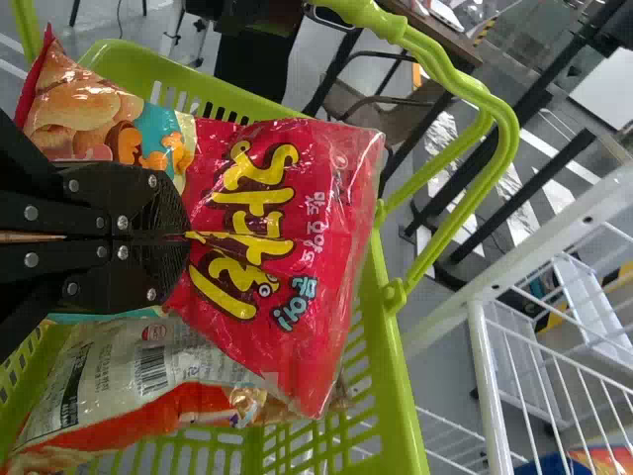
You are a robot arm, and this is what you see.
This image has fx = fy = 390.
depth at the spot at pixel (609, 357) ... 4 feet
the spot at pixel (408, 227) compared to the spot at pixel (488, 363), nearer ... the spot at pixel (488, 363)
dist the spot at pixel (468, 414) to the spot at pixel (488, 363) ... 5 feet
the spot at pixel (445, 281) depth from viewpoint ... 6 feet
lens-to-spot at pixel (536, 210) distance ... 11 feet
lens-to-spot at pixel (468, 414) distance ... 5 feet
